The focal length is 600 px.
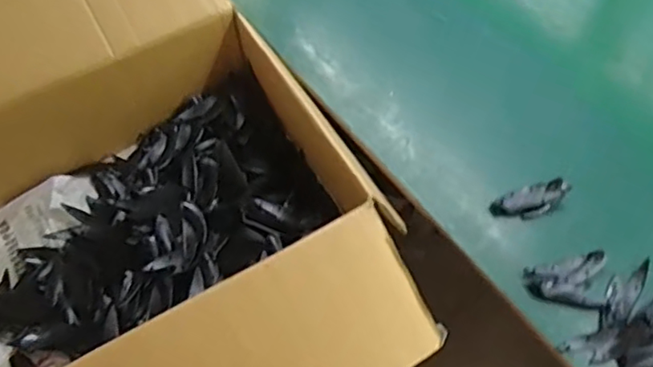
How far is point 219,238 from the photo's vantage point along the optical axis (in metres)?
0.774

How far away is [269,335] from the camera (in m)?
0.646

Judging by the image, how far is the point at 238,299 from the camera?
0.635 meters

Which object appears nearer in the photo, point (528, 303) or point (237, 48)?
point (528, 303)

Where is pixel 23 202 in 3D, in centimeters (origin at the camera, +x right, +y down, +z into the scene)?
(-42.7, 2.7, 84.7)

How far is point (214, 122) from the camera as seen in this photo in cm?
88.0

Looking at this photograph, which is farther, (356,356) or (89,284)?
(89,284)

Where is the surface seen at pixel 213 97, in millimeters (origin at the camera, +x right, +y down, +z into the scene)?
(-166, -126, 881)

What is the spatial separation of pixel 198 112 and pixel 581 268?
564 mm

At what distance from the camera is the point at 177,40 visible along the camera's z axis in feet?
2.624

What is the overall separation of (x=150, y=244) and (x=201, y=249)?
0.249 feet

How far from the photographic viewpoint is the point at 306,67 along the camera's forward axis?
0.917 m

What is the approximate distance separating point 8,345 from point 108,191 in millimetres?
234

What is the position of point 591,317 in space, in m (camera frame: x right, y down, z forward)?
(0.313, 0.158, 0.698)

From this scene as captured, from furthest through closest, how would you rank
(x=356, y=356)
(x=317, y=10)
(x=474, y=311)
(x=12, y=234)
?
(x=474, y=311) → (x=317, y=10) → (x=12, y=234) → (x=356, y=356)

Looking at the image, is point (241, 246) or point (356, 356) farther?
point (241, 246)

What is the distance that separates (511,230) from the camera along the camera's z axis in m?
0.767

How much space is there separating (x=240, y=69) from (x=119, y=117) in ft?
0.617

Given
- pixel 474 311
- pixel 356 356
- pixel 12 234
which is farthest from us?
pixel 474 311

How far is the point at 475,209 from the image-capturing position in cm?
78.5

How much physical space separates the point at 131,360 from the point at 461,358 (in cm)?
96.1

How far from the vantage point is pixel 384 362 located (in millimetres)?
644

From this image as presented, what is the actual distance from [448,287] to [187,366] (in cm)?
93.3
